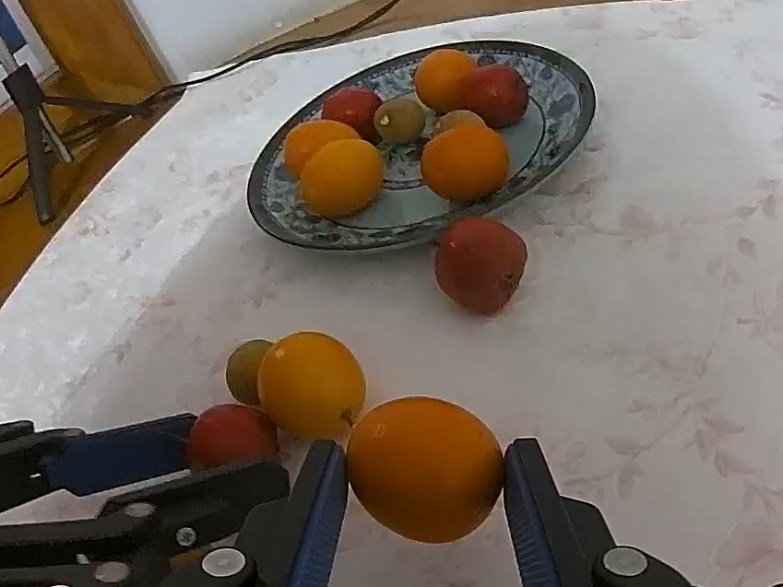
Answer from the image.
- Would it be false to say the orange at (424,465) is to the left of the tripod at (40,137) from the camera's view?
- yes
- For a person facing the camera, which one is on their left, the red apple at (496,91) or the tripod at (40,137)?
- the red apple
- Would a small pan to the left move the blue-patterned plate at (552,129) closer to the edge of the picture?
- yes
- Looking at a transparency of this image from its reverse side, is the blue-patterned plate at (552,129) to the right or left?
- left
